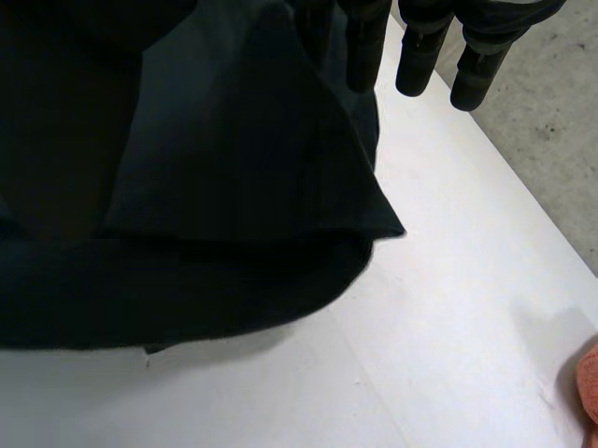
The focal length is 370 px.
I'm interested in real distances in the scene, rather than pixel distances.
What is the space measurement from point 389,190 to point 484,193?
0.22 m

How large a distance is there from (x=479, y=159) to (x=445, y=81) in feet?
0.70

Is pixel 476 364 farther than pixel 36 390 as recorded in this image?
Yes

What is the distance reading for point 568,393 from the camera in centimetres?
31.7

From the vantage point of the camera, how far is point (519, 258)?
0.42 m

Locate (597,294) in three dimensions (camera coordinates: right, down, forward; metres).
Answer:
(0.446, 0.109, 0.539)

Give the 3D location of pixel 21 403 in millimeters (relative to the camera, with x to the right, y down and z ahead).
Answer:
(-89, 59, 119)

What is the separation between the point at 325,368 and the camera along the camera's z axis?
0.19m

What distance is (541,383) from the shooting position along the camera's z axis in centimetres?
30.1

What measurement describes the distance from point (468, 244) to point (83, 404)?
339mm

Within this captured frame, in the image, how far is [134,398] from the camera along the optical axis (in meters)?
0.14

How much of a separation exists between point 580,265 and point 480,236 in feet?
1.04

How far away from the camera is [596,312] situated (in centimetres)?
49.3

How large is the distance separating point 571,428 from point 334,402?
0.24m

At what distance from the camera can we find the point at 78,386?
5.00 inches

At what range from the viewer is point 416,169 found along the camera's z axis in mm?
384

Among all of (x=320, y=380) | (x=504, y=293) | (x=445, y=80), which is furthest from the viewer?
(x=445, y=80)

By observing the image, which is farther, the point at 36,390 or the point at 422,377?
the point at 422,377

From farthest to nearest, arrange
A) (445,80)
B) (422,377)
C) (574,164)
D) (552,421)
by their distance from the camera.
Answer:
(445,80) > (574,164) > (552,421) > (422,377)

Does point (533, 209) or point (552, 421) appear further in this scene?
point (533, 209)

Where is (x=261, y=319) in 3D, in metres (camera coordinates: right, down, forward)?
(-0.016, 0.047, 0.175)

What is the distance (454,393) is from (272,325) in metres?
0.14

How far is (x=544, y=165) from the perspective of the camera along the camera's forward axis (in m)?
0.60
